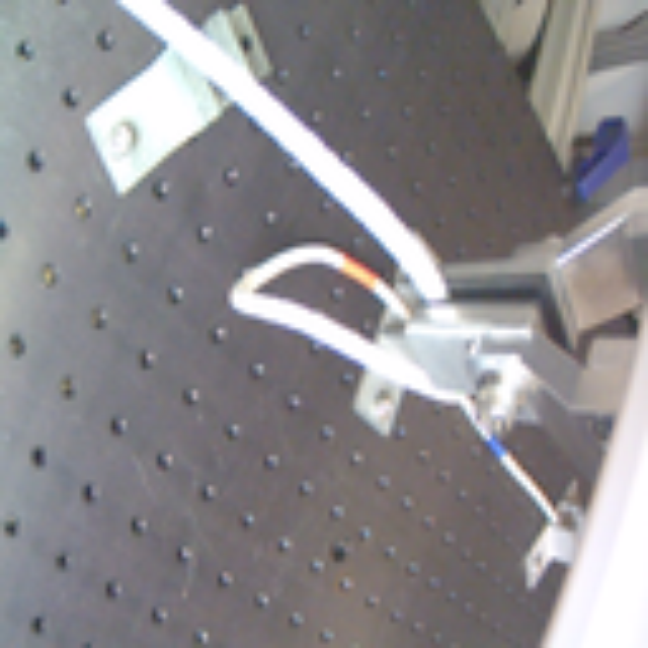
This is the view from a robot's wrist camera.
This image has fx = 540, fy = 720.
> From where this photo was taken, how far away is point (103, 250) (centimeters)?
Depth: 21 centimetres.
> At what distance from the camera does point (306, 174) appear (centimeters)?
About 27 centimetres from the camera.
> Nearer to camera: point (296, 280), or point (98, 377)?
Point (98, 377) is nearer.
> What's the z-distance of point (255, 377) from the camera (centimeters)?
I'd say 25 centimetres.
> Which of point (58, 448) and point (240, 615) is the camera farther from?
Point (240, 615).
